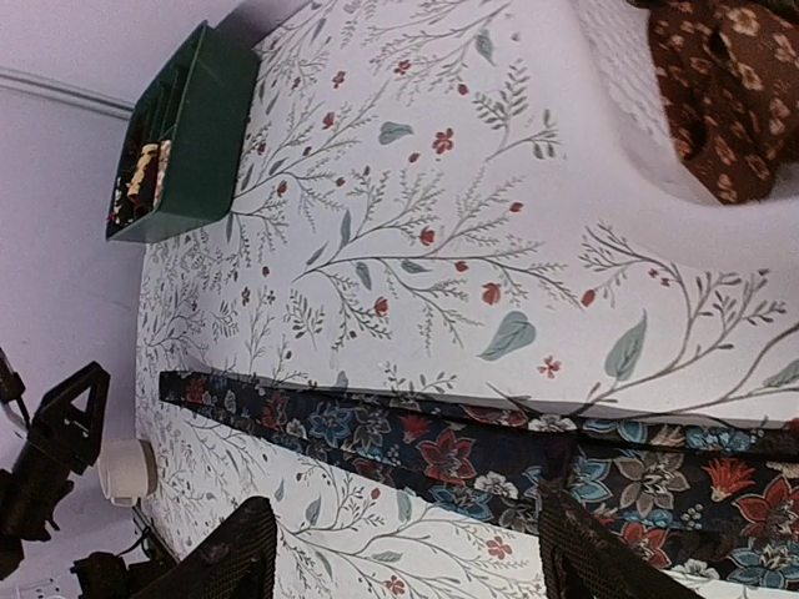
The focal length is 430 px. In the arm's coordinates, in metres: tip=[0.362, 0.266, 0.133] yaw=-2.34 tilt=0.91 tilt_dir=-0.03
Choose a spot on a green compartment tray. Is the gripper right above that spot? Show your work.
Green compartment tray: at (195, 105)
Spot straight below the gripper: (559, 445)
Offset right in the image ≈ -0.301 m
Offset up in the image ≈ 0.297 m
Image right, in the arm's axes = (cos(yaw), sin(yaw)) = (cos(-2.34), sin(-2.34)) = (-0.696, -0.718)
Image up, in the arm's axes = (-sin(yaw), cos(yaw)) = (0.718, -0.696)
Move = offset right × image right + offset up × image up = -0.301 × (-0.696, -0.718) + 0.297 × (0.718, -0.696) = (0.423, 0.009) m
Goal = tip + move = (0.362, 0.266) + (0.423, 0.009) = (0.785, 0.275) m
Length of the move = √(0.423² + 0.009²) = 0.423 m
Lined up (within 0.02 m)? 0.423 ≥ 0.02, so no
